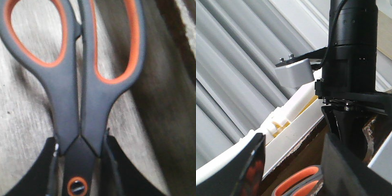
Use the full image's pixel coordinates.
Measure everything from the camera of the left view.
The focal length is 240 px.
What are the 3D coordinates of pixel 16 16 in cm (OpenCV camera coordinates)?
(-5.8, -5.9, 16.5)

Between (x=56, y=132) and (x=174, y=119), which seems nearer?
(x=56, y=132)

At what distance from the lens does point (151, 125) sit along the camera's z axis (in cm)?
16.5

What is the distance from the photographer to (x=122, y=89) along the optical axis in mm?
120

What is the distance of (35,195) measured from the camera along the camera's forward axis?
0.226 feet

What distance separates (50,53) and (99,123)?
72mm

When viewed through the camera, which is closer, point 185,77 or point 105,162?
point 105,162

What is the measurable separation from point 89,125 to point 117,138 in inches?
2.26

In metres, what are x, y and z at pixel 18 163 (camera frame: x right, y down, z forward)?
(-0.047, 0.039, 0.138)

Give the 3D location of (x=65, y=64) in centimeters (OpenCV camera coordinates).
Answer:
(-1.6, -1.6, 11.3)

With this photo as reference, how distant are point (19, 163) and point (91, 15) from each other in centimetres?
9.3

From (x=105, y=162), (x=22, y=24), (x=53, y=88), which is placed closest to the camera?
(x=105, y=162)

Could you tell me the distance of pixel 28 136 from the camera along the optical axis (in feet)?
0.473

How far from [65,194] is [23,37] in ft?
0.348

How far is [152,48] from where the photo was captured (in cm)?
13.2

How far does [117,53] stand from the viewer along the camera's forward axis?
0.179 meters

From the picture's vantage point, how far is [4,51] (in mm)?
154

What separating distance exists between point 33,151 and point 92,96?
57 mm

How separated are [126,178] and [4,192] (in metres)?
0.084

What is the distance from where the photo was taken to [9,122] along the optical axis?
0.468ft

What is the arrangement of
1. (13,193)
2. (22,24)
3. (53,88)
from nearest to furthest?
1. (13,193)
2. (53,88)
3. (22,24)

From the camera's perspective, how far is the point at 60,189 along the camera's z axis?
97 millimetres

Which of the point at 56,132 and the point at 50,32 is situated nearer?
the point at 56,132
